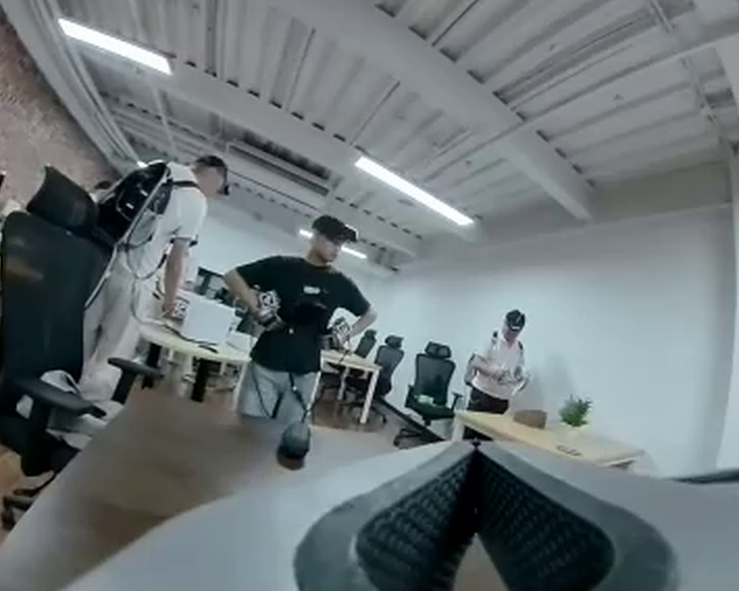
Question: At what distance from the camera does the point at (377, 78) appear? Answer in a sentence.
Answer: The depth is 7 feet.

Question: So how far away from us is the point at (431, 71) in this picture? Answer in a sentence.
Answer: That's 6 feet.

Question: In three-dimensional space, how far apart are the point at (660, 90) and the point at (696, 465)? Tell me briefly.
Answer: 8 feet

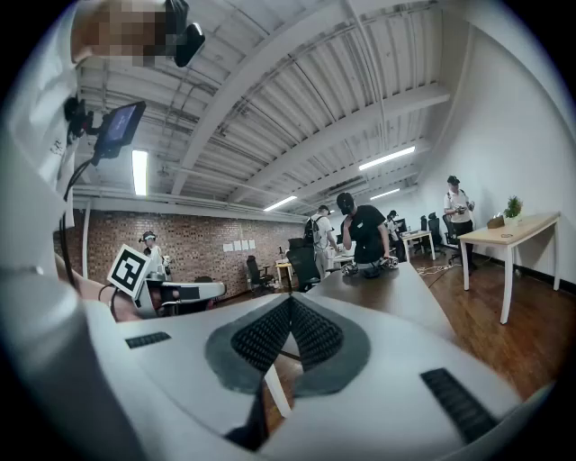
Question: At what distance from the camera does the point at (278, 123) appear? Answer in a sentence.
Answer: The depth is 6 feet.

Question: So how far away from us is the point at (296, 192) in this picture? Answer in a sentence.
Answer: That's 15 feet.

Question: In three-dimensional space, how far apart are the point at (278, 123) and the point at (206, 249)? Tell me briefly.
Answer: 11 feet

